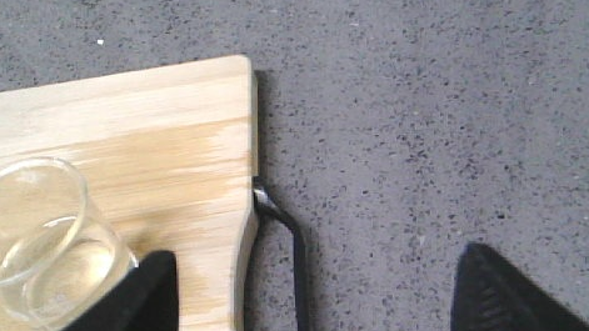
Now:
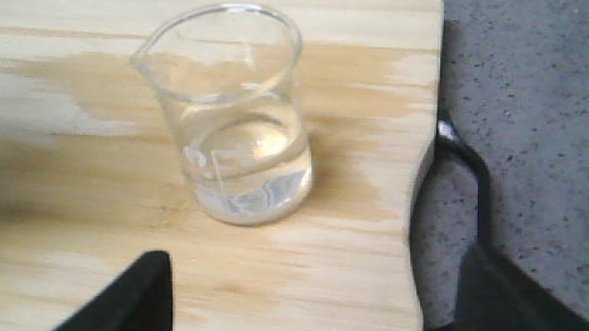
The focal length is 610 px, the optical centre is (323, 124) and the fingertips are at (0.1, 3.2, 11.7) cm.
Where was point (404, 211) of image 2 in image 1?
[230, 295]
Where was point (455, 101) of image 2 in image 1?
[275, 156]
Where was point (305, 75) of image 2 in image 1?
[129, 171]
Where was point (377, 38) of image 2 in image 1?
[193, 114]
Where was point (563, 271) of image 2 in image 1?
[371, 307]
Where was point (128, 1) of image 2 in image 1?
out of view
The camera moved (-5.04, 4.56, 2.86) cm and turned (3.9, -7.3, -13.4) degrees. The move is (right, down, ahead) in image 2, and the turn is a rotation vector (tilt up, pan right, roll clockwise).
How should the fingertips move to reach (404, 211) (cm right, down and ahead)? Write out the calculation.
Match in image 1: (230, 295)
Lens distortion: small
Without the rotation = (230, 295) rotated by (-3.9, 7.3, 13.4) degrees = (265, 320)
Parallax in x = 265 − 404 = -139 px
Pixels from centre = 265 − 323 = -58 px
Depth = (focal length × move right − pixels from centre × move ahead) ÷ parallax = (610 × (-5.04) − (-58) × 2.86) ÷ (-139) = (-3074.4 − (-165.88)) ÷ (-139) = -2908.52 ÷ (-139) = 20.9 cm
Right of the camera = (x − centre x) × depth ÷ focal length = (404 − 323) × 20.9 ÷ 610 = 2.8 cm
Down from the camera = (y − centre y) × depth ÷ focal length = (211 − 124) × 20.9 ÷ 610 = 3.0 cm
From the fingertips = (right, down, depth) − fingertips = (2.8, 3.0, 20.9) − (0.1, 3.2, 11.7) = (2.7, -0.2, 9.2) cm
Between the fingers? no
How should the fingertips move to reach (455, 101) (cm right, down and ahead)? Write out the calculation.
Match in image 1: (275, 156)
Lens distortion: small
Without the rotation = (275, 156) rotated by (-3.9, 7.3, 13.4) degrees = (341, 194)
Parallax in x = 341 − 455 = -114 px
Pixels from centre = 341 − 323 = 18 px
Depth = (focal length × move right − pixels from centre × move ahead) ÷ parallax = (610 × (-5.04) − 18 × 2.86) ÷ (-114) = (-3074.4 − 51.48) ÷ (-114) = -3125.88 ÷ (-114) = 27.4 cm
Right of the camera = (x − centre x) × depth ÷ focal length = (455 − 323) × 27.4 ÷ 610 = 5.9 cm
Down from the camera = (y − centre y) × depth ÷ focal length = (101 − 124) × 27.4 ÷ 610 = -1.0 cm
From the fingertips = (right, down, depth) − fingertips = (5.9, -1.0, 27.4) − (0.1, 3.2, 11.7) = (5.8, -4.2, 15.7) cm
Between the fingers? no
